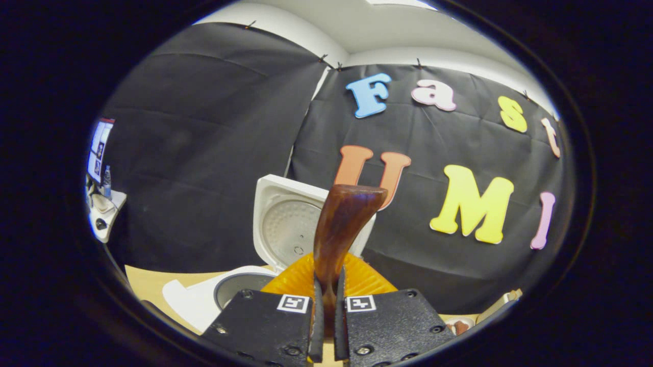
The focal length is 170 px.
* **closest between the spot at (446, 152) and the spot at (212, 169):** The spot at (446, 152).
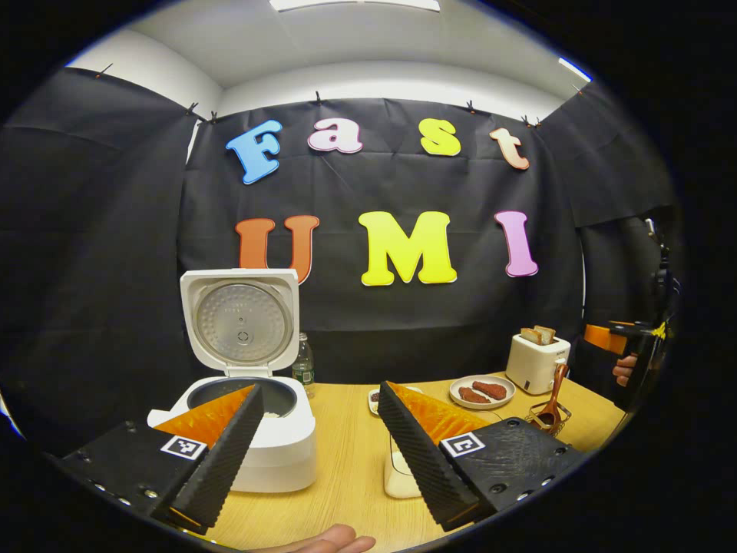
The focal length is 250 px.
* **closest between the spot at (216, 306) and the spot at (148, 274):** The spot at (216, 306).
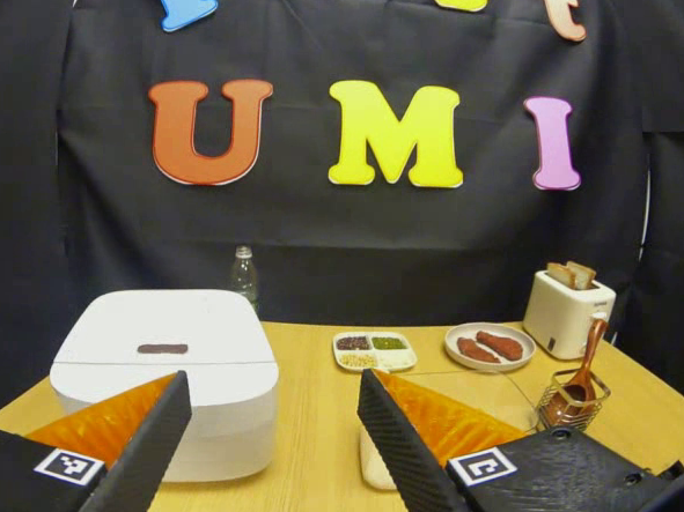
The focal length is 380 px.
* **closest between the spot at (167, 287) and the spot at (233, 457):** The spot at (233, 457).
